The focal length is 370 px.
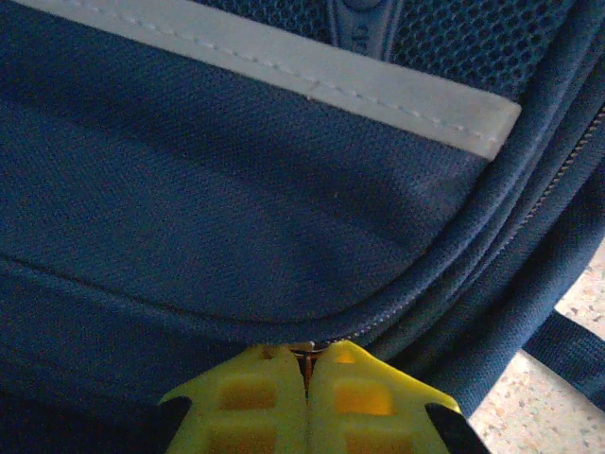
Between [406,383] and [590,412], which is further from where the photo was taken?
[590,412]

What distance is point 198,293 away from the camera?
0.08 metres

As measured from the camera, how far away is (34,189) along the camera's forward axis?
3.08 inches

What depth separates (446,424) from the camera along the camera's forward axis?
57 mm

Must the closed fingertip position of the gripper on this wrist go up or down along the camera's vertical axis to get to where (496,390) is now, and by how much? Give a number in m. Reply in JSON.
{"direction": "down", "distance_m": 0.036}

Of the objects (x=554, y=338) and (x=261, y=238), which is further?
(x=554, y=338)

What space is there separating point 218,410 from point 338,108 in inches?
2.26

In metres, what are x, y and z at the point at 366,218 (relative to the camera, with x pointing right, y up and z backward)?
(0.013, 0.002, -0.075)

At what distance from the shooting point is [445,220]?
7.2cm

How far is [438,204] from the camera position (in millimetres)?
71

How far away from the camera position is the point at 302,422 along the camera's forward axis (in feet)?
0.19

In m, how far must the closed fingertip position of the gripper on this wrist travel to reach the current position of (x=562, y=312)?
0.13

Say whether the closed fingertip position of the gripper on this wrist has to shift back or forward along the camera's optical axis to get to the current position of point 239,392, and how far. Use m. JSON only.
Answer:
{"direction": "back", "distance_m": 0.022}

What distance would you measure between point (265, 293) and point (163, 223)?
0.088 feet

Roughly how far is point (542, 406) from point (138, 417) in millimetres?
160

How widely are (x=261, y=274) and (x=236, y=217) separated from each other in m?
0.01

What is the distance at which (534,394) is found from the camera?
0.16 m

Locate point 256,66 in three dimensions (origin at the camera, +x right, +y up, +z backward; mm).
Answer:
(-9, 30, -69)

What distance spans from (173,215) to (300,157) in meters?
0.03

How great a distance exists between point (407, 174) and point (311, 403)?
0.04 metres

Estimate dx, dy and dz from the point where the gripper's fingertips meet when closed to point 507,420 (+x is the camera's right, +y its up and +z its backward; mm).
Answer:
(86, -48, -62)

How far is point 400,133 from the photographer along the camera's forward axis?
0.225ft

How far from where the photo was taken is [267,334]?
0.257 ft

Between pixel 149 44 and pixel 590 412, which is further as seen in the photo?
pixel 590 412

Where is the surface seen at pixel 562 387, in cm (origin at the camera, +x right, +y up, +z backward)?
(11.2, -6.9, -15.6)
